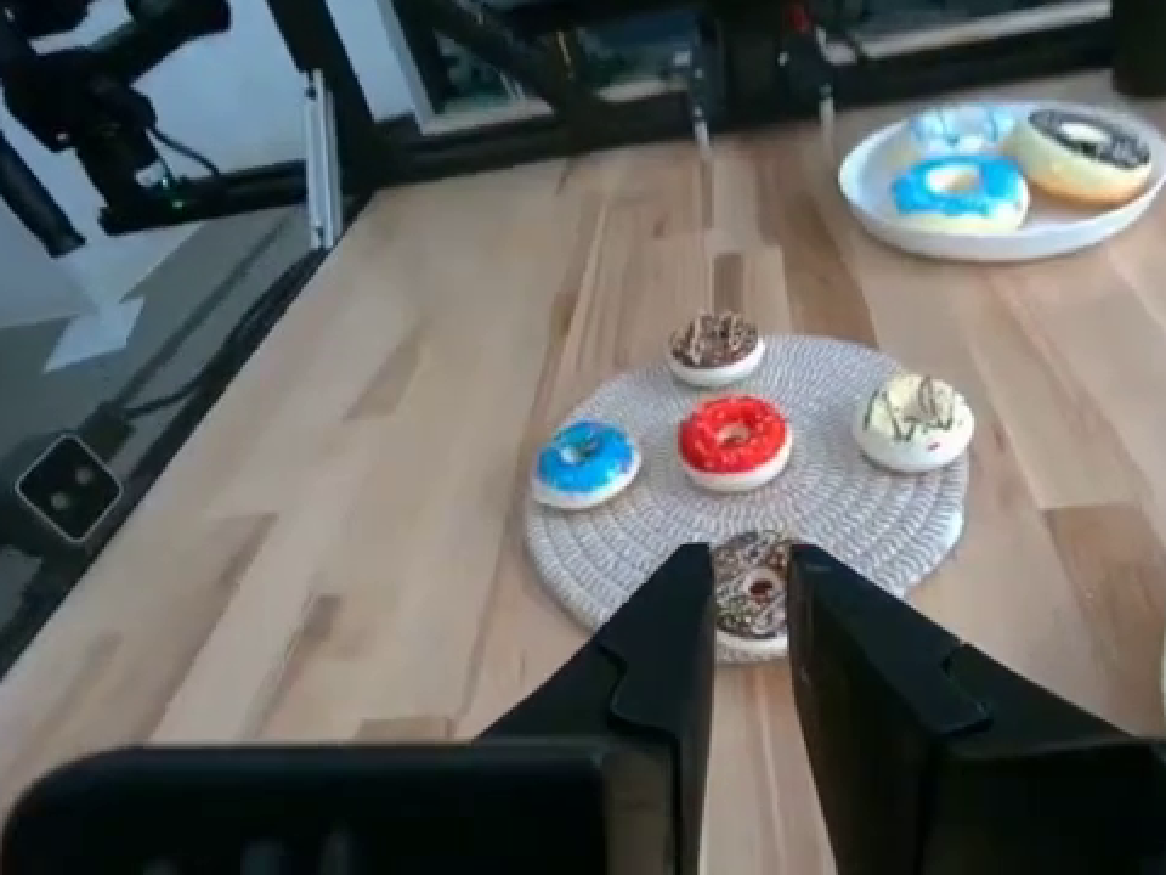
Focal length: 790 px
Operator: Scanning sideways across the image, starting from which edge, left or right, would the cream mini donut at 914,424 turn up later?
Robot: Left.
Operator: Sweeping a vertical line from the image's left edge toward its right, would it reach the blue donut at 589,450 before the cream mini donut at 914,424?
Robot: Yes.
